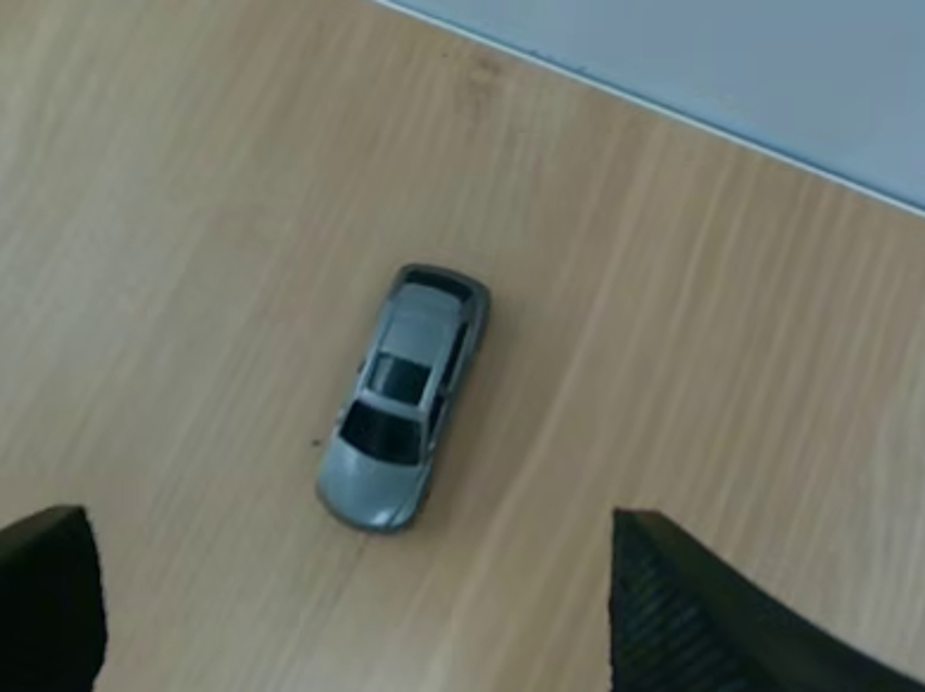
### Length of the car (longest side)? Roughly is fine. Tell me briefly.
I'd put the car at 7 cm.

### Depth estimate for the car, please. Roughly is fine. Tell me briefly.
About 22 cm from the camera.

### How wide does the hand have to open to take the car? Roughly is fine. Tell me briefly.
I'd say 2 cm.

